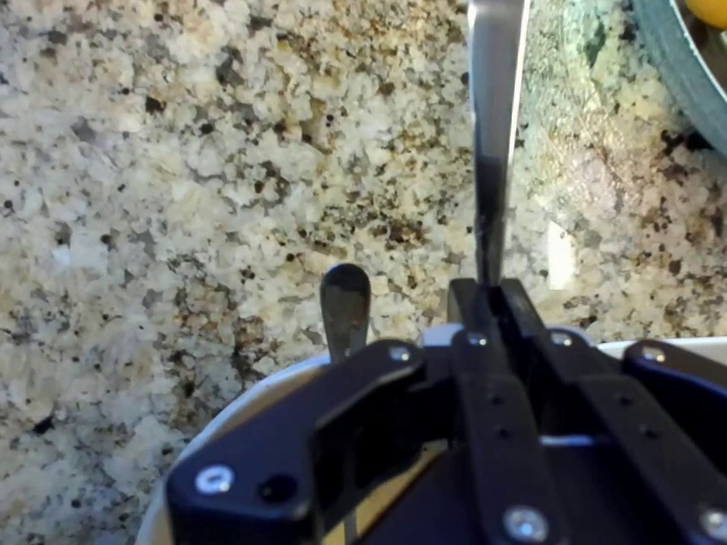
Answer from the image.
3D distance between the point at 168,69 and the point at 300,431	255 millimeters.
the point at 391,23 / the point at 438,463 distance	275 millimeters.
the point at 165,289 to the point at 221,378 dist	54 millimeters.
the point at 168,69 vs the point at 300,431 depth delta	198 millimeters.
depth at the point at 438,463	92 millimeters.
